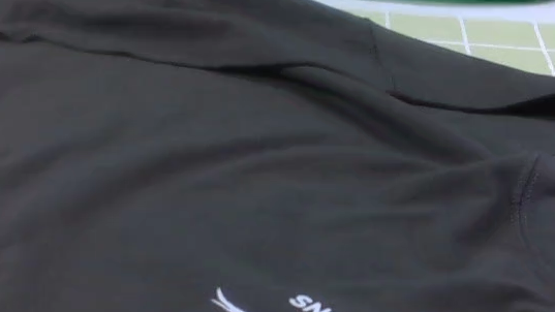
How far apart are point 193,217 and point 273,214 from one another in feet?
0.113

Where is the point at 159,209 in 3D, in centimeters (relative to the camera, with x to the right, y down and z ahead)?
(-5.0, 2.3, 40.4)

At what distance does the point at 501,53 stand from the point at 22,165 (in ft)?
0.972

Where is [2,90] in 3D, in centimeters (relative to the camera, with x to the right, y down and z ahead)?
(-13.8, -3.2, 48.9)

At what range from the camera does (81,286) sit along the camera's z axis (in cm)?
35.6

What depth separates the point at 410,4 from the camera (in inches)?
24.78

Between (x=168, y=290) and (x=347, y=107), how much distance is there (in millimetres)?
164

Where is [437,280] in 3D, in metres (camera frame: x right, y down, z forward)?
(0.064, 0.049, 0.368)

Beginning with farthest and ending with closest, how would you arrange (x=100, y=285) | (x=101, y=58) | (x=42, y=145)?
(x=101, y=58) > (x=42, y=145) > (x=100, y=285)

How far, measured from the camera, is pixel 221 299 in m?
0.356

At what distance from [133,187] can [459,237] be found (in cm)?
14.4

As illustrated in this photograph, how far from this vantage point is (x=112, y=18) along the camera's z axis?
542mm

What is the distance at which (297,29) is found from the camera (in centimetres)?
53.9

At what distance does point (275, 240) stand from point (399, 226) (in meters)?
0.055

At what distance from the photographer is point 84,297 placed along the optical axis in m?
0.352

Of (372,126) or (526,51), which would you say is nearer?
(372,126)

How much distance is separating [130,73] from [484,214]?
0.208 metres

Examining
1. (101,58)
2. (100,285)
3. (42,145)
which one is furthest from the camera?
(101,58)

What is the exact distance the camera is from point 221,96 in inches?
19.32

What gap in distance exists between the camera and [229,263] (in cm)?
37.5

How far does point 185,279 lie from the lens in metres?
0.364

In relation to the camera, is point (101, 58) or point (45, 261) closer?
point (45, 261)
